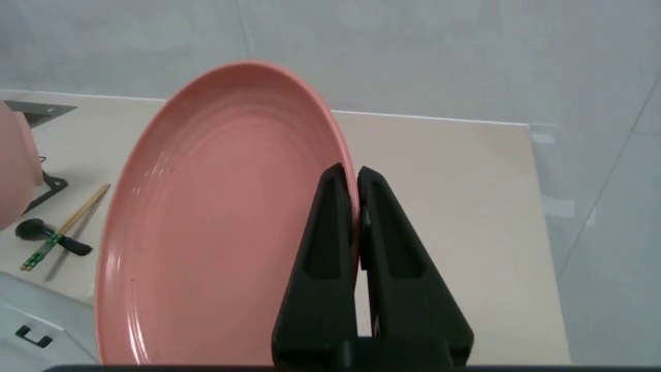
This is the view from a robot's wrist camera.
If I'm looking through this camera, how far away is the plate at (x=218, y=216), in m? about 0.169 m
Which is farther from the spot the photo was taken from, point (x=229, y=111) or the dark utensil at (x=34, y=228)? the dark utensil at (x=34, y=228)
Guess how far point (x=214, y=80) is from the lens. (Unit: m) about 0.157 m
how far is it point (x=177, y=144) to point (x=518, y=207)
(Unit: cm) about 47.0 cm
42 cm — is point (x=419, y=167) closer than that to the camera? no
